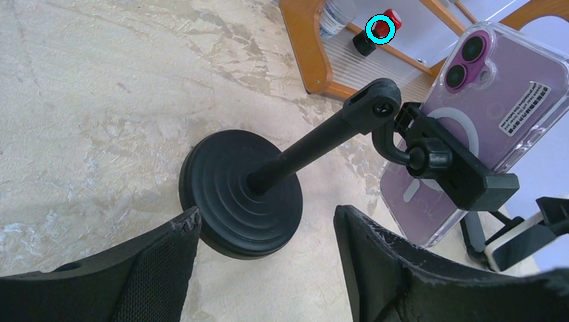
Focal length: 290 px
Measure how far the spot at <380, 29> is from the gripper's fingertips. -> 43.6 centimeters
